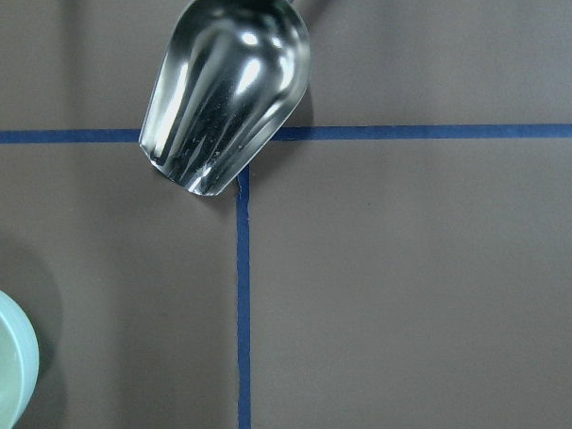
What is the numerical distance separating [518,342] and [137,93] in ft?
1.14

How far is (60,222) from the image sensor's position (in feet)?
1.11

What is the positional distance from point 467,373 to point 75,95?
370mm

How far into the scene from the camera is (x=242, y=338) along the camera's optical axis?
33.9 cm

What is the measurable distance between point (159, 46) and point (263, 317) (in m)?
0.22

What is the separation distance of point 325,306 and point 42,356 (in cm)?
22.8

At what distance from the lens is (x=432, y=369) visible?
0.34m

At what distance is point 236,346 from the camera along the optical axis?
0.34 m

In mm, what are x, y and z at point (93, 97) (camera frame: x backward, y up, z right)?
(-335, 90, -148)

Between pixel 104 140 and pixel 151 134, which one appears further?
pixel 104 140

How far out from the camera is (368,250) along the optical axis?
1.095ft

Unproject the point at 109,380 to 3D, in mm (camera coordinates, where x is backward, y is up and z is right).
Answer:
(-343, -131, -139)

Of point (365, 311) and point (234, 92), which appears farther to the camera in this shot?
point (365, 311)

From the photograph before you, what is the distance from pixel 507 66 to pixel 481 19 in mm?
40

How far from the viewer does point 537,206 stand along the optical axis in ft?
1.08

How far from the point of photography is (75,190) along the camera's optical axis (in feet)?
1.11

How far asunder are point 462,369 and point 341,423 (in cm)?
10.3

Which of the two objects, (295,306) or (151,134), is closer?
(151,134)

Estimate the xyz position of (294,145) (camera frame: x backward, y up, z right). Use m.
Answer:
(-0.332, 0.052, 0.007)

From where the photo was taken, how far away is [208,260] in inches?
13.29

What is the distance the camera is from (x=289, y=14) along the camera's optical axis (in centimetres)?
28.2
